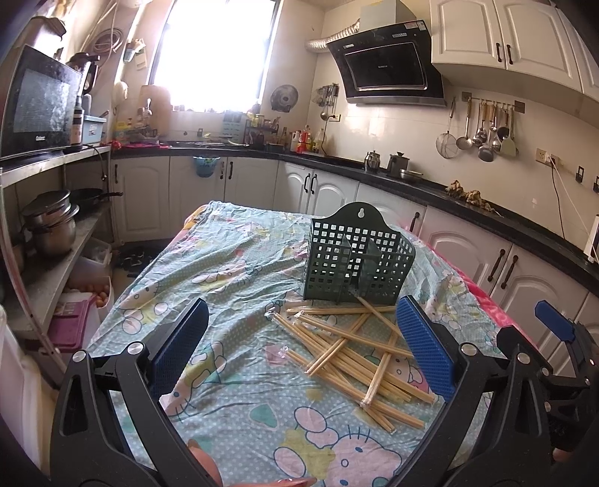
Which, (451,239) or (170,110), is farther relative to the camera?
(170,110)

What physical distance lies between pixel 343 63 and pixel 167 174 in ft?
5.162

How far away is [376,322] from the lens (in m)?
0.343

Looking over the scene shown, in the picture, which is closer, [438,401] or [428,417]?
[428,417]

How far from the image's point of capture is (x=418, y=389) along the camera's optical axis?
213 mm

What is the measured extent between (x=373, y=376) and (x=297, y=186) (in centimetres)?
143.9

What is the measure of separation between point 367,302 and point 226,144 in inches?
72.84

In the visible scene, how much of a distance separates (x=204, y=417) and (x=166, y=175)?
1.494 meters

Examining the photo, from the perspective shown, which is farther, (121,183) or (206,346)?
(121,183)

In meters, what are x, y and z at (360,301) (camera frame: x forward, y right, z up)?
(0.367, 0.103, -0.103)

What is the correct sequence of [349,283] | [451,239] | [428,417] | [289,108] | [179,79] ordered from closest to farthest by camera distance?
[428,417] < [349,283] < [451,239] < [179,79] < [289,108]

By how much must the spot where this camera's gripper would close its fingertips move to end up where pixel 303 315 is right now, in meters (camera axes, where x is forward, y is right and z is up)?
(0.195, 0.007, -0.077)

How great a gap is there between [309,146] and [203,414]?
6.798 feet

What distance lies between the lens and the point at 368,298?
38.6 cm

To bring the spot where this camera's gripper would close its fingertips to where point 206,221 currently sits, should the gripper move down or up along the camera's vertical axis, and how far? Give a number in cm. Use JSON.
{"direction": "up", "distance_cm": 8.6}

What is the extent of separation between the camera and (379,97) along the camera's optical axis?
1.406 meters

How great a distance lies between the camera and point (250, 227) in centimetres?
63.4

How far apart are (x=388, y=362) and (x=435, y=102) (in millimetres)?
1495

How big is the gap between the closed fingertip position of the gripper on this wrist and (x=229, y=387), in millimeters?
164

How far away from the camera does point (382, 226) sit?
407 mm

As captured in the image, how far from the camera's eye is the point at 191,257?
435mm

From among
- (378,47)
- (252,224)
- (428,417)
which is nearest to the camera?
(428,417)

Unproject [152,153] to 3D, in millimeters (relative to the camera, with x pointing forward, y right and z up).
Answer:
(1181, -936, 546)

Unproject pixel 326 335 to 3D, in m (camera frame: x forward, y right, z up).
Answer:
(0.305, 0.039, -0.135)

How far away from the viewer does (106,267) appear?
805 millimetres

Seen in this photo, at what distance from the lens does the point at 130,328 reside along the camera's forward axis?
9.18 inches

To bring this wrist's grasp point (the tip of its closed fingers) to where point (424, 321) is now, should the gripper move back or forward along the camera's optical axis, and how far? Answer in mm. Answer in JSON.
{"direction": "back", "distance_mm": 47}
